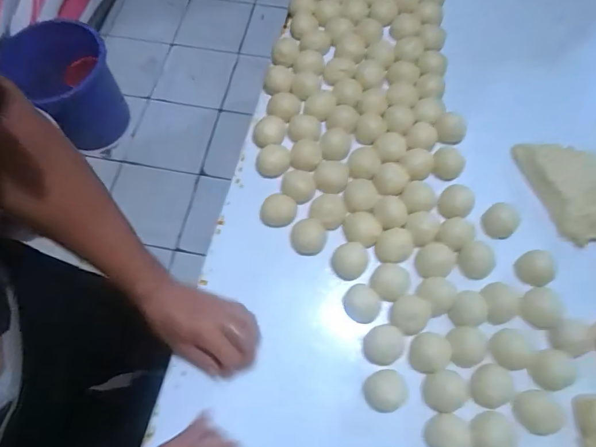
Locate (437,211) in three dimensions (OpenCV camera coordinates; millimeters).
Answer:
(200, -18, 567)

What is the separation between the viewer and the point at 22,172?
0.336 metres

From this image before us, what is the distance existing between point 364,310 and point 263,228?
183 millimetres

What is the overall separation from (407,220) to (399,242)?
0.120ft

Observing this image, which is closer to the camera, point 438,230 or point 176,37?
point 438,230

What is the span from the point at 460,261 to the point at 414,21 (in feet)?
1.429

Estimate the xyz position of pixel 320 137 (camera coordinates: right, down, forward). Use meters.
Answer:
(0.035, -0.132, 0.610)

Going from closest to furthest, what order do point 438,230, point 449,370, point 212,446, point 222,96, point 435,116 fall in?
point 212,446 → point 449,370 → point 438,230 → point 435,116 → point 222,96

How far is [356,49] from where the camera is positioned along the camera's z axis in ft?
2.239

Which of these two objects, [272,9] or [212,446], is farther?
[272,9]

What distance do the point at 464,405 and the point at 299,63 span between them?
553mm

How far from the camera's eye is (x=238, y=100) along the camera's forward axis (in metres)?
1.681

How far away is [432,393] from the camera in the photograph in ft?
1.582

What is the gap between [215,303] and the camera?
1.604 ft

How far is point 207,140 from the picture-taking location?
5.402 feet

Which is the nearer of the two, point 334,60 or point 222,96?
point 334,60

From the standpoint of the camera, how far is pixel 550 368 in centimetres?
47.6

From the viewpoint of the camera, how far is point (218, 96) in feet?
5.525

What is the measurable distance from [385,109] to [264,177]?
0.722 feet

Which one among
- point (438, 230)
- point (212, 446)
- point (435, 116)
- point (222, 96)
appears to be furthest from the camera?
point (222, 96)

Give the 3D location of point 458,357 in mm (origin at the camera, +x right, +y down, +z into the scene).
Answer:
(199, 166, 491)

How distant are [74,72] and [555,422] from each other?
177.9cm

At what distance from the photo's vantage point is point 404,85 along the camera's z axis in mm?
644
